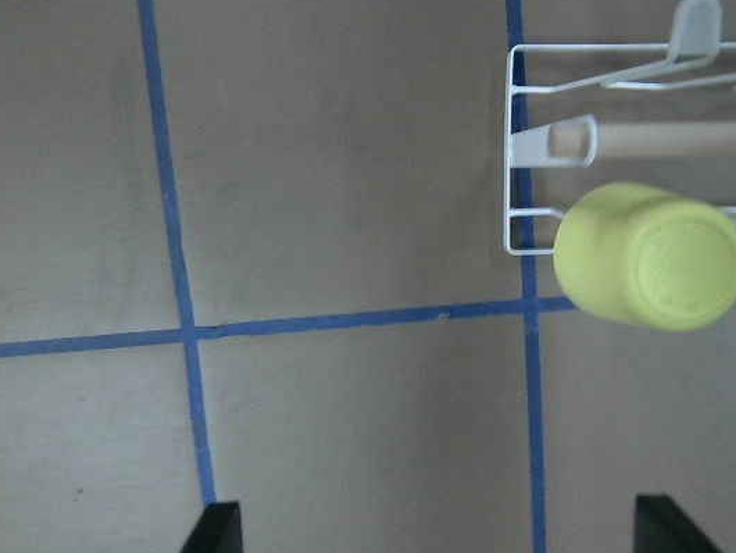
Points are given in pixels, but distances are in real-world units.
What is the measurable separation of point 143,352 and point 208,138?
157 mm

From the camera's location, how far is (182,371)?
46.0 centimetres

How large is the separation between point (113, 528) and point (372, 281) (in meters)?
0.268

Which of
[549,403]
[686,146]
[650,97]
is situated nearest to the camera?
[686,146]

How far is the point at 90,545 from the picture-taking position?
1.587 ft

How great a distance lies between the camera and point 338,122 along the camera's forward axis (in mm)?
428

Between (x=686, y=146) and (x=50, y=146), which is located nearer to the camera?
(x=686, y=146)

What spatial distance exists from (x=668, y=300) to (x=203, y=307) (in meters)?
0.303

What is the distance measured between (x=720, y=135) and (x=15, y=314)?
1.469 feet

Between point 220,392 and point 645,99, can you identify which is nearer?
point 645,99

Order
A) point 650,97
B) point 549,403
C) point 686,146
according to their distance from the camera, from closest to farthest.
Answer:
point 686,146, point 650,97, point 549,403

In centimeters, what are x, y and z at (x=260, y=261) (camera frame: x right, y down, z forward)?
(-7.4, -1.0, 44.5)

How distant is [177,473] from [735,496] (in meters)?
0.405

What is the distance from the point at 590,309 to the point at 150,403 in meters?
0.311

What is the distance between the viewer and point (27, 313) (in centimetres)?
45.9

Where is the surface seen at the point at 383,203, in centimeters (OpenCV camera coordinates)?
(1.1, -4.9, 43.5)

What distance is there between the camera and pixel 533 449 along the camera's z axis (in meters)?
0.457

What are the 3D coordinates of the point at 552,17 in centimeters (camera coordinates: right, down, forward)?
(11.9, -16.8, 41.1)

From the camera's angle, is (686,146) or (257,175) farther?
(257,175)

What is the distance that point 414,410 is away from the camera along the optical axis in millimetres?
456

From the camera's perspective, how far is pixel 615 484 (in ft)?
1.501

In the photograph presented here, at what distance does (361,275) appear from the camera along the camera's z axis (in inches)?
17.46

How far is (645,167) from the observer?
422 millimetres
